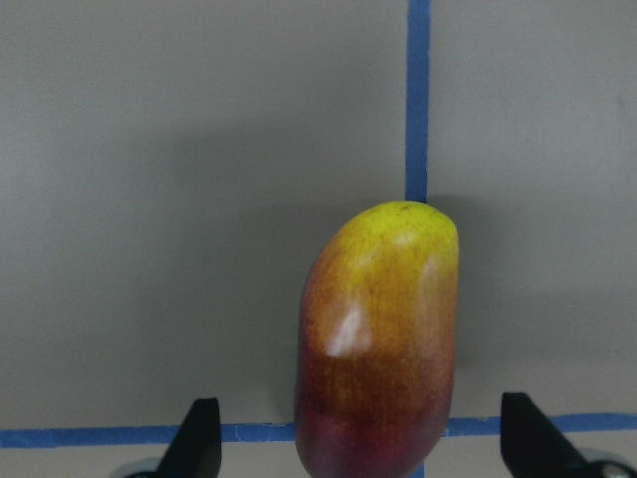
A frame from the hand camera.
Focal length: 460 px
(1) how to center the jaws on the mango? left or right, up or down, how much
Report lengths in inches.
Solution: right: 0.3 inches, up: 1.2 inches
